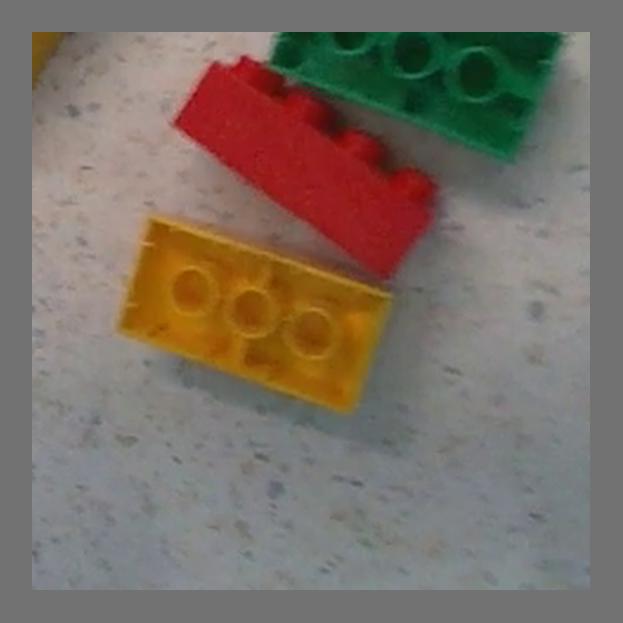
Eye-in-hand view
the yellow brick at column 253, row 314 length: 6.4 centimetres
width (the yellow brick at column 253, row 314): 3.2 centimetres
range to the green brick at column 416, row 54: 22.1 centimetres
